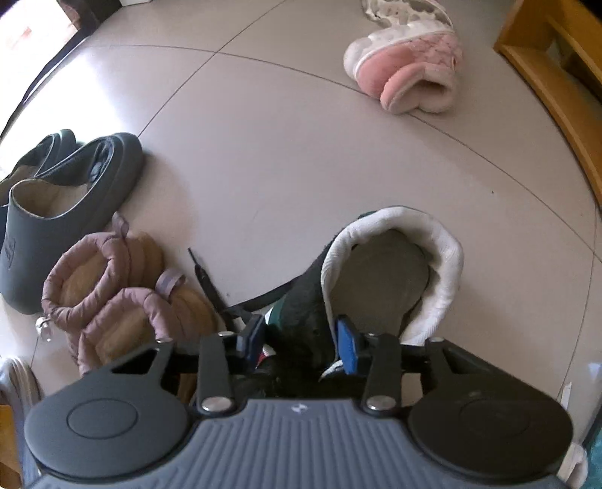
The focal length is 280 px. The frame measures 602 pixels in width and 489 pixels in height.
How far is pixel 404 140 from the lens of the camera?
0.802 feet

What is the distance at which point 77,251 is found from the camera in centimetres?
17.6

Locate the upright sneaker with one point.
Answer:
[376,263]

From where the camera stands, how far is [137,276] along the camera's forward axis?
0.200 meters

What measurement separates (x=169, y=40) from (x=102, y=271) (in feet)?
1.288

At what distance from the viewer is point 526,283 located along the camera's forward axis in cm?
20.6

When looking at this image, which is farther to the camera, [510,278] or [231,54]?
[231,54]

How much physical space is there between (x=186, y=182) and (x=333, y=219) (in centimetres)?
14.4

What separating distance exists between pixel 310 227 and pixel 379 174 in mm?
80

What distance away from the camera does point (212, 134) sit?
26.0 cm

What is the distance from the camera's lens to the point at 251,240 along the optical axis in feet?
0.763

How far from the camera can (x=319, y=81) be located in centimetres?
26.7

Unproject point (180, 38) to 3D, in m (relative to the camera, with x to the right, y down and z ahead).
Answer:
(-0.187, -0.345, 0.314)

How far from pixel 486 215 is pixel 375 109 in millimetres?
155

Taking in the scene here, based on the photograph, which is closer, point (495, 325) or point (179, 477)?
point (179, 477)

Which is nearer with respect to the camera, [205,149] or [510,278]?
[510,278]

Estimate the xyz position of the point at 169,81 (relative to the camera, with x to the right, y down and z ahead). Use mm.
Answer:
(-169, -229, 288)

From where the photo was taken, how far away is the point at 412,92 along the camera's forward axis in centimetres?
21.2
